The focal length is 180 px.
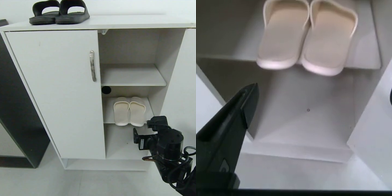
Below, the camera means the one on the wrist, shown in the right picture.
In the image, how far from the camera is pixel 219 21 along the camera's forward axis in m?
0.367

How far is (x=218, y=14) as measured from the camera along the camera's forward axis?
37.8 centimetres

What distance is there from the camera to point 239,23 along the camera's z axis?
358 mm

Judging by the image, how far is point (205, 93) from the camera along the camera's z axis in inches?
11.49

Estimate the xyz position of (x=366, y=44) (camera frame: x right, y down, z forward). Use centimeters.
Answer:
(12.9, -9.5, 30.2)

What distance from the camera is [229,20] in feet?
1.197

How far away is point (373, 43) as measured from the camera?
301 millimetres

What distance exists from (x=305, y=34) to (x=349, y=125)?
285 mm

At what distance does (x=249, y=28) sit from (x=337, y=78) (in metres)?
0.305

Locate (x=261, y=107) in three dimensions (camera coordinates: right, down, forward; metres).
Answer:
(-0.092, 0.028, 0.532)

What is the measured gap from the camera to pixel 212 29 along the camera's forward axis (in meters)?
0.358

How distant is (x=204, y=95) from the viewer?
0.973ft

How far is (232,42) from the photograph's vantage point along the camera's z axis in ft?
1.105

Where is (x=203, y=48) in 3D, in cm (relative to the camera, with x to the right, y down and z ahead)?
(-16.0, -8.8, 33.6)

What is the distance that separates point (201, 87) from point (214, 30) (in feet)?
0.466
